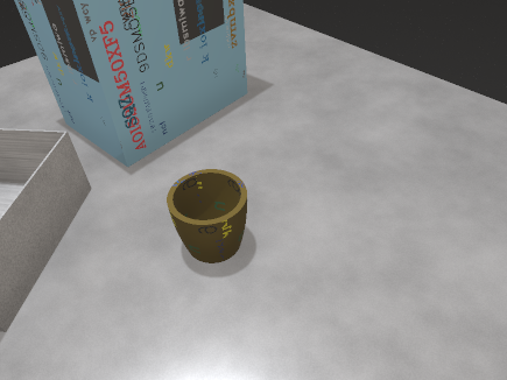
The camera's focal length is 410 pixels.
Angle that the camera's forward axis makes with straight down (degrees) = 47
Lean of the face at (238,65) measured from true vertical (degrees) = 0
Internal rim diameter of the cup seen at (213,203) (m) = 0.042
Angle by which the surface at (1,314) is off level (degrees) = 90
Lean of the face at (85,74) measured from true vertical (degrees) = 0
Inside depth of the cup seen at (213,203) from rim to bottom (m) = 0.040
